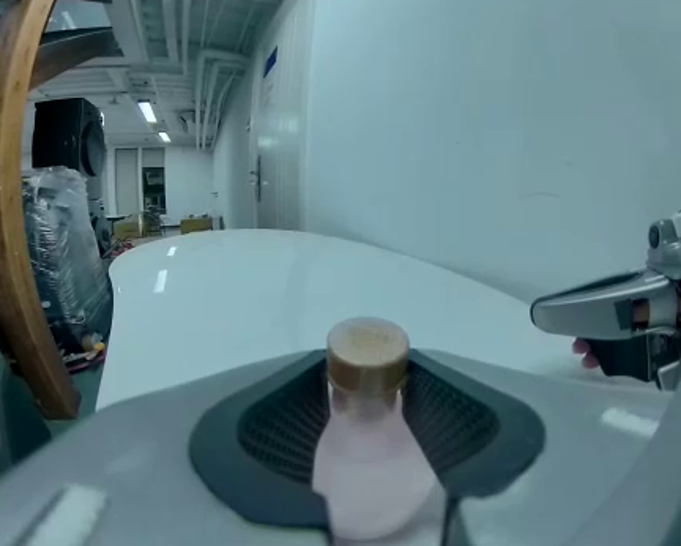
| the spot at (212, 300) depth value | 33.5 cm |
| the spot at (442, 254) depth value | 45.6 cm |
| the spot at (371, 26) depth value | 44.9 cm |
